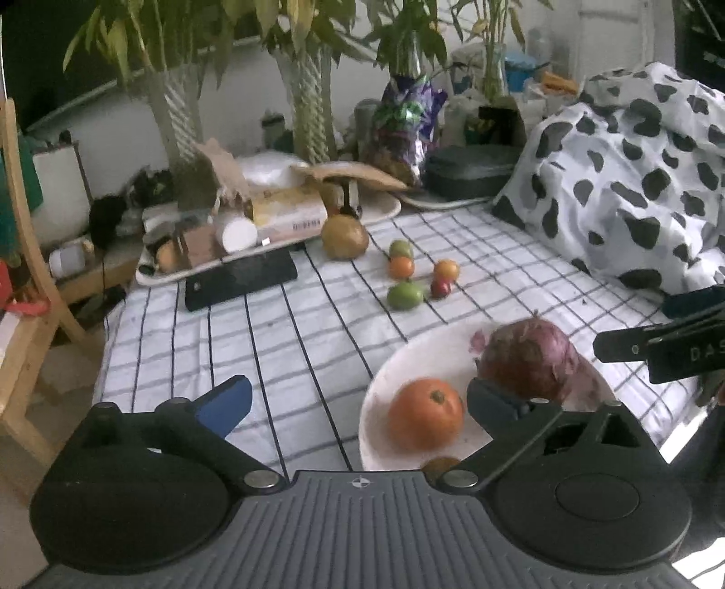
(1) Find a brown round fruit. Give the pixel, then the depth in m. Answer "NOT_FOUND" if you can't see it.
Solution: (345, 237), 0.41 m
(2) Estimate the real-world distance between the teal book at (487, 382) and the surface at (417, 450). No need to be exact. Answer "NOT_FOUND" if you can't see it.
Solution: NOT_FOUND
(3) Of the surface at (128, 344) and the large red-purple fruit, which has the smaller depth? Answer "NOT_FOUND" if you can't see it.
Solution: The large red-purple fruit
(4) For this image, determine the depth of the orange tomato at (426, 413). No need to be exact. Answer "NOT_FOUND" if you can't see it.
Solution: 0.20 m
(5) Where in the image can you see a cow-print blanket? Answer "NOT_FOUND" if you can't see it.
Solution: (625, 181)
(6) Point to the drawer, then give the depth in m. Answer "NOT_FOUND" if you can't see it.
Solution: NOT_FOUND
